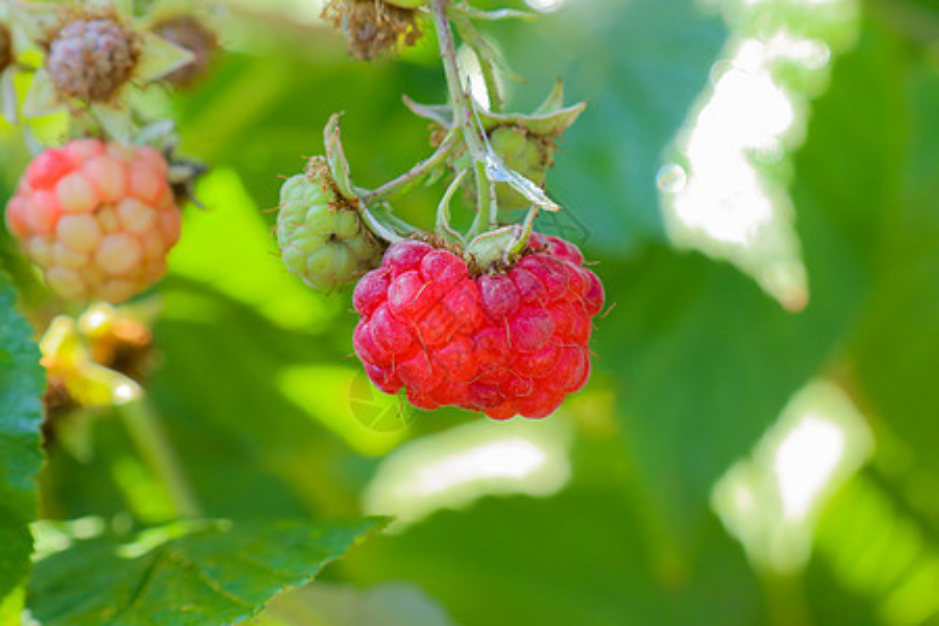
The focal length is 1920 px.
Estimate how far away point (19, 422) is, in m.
0.182
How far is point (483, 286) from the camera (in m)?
0.160
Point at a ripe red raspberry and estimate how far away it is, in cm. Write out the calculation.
Location: (478, 328)
Edges: (355, 328), (591, 328)
Apparent size = 591 - 355 = 236 px
Real size ≈ 2.0 cm
Depth = focal length · real size / apparent size = 1920 · 2.0 / 236 = 16.3 cm
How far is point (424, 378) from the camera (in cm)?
15.9
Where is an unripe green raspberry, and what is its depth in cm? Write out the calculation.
Location: (322, 230)
Edges: (297, 176), (347, 282)
Apparent size = √((347 - 297)² + (282 - 176)²) = 117 px
Real size ≈ 1.0 cm
Depth = focal length · real size / apparent size = 1920 · 1.0 / 117 = 16.4 cm
